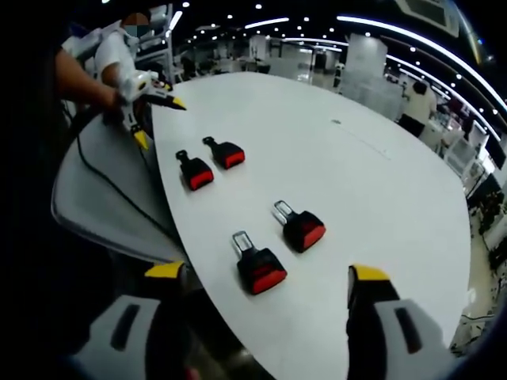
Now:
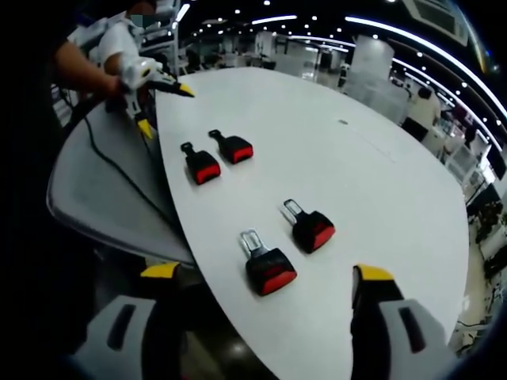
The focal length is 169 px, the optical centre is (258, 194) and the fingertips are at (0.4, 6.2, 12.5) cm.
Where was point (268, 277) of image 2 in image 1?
[258, 277]
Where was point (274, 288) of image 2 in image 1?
[265, 287]
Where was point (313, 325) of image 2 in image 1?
[306, 324]
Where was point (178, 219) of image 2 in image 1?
[174, 224]
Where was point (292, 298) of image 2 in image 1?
[285, 297]
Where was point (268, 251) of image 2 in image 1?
[258, 251]
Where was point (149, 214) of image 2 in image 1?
[145, 224]
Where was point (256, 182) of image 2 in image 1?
[248, 185]
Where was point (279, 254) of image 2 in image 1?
[268, 254]
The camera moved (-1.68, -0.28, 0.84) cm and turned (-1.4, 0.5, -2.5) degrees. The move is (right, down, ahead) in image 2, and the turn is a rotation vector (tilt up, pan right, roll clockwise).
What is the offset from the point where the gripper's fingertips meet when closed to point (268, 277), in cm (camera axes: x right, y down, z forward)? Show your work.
Match in image 1: (258, 277)
Lens distortion: too large to triangulate
Depth ~ 17.1 cm
Right of the camera ~ 1.1 cm
Down from the camera ~ 9.2 cm
From the fingertips = (right, down, depth) - fingertips = (1.1, 9.2, 17.1) - (0.4, 6.2, 12.5) = (0.7, 3.0, 4.6) cm
Is that point where the fingertips would close? no
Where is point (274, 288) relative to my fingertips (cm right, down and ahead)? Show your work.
Match in image 1: (265, 287)
Lens distortion: too large to triangulate
Depth ~ 17.5 cm
Right of the camera ~ 1.8 cm
Down from the camera ~ 11.0 cm
From the fingertips = (right, down, depth) - fingertips = (1.8, 11.0, 17.5) - (0.4, 6.2, 12.5) = (1.4, 4.8, 5.0) cm
Is that point where the fingertips would close? no
